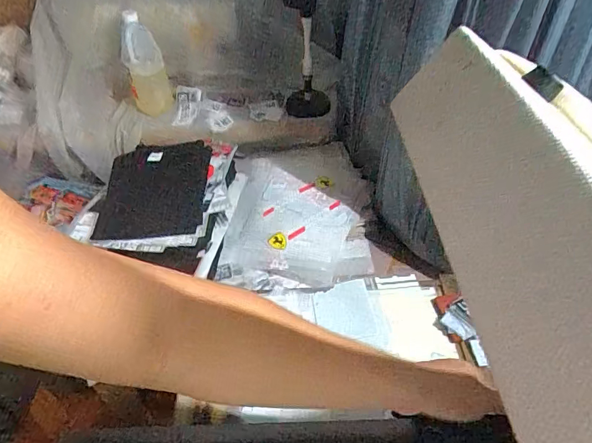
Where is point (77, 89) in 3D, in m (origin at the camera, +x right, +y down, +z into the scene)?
(-0.534, -0.323, 1.020)

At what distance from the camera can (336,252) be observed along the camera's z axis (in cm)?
83.1

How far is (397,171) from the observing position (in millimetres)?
800

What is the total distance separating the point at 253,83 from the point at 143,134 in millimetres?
320

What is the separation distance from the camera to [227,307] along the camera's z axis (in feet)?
1.05

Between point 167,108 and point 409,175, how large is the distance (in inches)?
25.52

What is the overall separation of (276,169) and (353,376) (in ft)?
2.41

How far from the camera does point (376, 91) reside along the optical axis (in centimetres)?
81.2

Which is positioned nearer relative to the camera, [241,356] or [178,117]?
[241,356]

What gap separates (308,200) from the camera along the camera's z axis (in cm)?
91.7

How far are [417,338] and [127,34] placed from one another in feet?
2.87

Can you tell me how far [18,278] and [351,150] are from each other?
2.661 ft

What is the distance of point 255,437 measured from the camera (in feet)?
1.36

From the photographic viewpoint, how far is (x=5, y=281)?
21.6cm

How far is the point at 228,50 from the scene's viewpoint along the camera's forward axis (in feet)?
3.38

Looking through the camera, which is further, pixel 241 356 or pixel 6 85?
pixel 6 85

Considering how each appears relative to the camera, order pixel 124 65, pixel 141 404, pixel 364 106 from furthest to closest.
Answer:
pixel 124 65 > pixel 364 106 > pixel 141 404

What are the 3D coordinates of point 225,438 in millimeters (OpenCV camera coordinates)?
(-70, 216, 415)

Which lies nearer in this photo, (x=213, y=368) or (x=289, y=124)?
(x=213, y=368)

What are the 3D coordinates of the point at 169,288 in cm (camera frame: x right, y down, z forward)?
(-9.2, 4.9, 30.4)

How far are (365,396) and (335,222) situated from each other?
53.9 cm

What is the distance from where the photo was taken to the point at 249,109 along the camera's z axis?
1042mm

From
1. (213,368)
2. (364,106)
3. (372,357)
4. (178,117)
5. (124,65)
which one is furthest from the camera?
(178,117)
